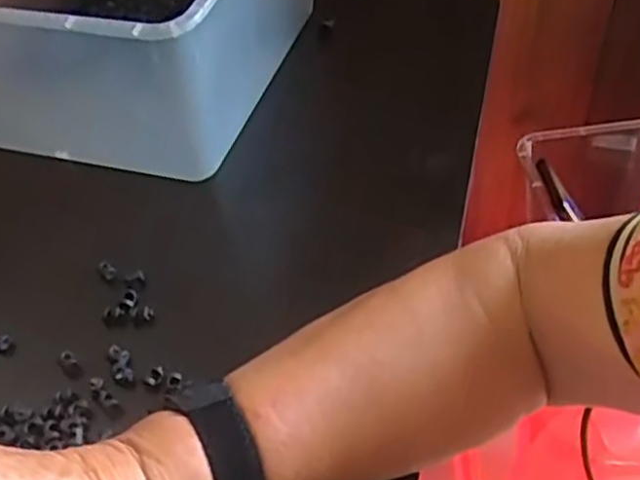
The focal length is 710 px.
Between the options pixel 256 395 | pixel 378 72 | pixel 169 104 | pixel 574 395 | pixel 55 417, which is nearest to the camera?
pixel 256 395

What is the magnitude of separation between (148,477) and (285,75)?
16.77 inches

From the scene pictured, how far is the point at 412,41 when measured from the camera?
24.91 inches

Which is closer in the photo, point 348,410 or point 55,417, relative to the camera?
point 348,410

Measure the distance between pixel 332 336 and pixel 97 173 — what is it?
0.28 meters

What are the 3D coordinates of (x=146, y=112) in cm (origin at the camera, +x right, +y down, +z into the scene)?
(-11.3, -8.3, 45.6)

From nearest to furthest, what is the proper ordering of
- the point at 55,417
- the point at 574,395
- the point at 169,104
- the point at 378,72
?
1. the point at 574,395
2. the point at 55,417
3. the point at 169,104
4. the point at 378,72

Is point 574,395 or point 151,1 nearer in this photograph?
point 574,395

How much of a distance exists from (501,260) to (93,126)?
0.993 ft

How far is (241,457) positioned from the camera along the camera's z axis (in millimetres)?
286

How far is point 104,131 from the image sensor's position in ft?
1.61

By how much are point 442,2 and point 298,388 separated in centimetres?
43.8

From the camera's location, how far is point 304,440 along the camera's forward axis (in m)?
0.29

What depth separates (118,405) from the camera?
0.39 metres

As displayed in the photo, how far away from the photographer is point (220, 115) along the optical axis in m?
0.49

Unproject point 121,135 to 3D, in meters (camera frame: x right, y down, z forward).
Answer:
(-0.138, -0.073, 0.488)

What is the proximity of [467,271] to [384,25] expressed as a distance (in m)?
0.35

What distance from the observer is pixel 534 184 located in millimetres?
672

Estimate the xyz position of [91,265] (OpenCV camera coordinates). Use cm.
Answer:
(-17.4, 1.9, 54.0)

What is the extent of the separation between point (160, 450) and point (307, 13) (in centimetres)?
45.4

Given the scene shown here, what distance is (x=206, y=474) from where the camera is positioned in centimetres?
27.9

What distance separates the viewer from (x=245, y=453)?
28.6 cm

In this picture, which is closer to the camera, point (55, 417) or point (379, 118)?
point (55, 417)
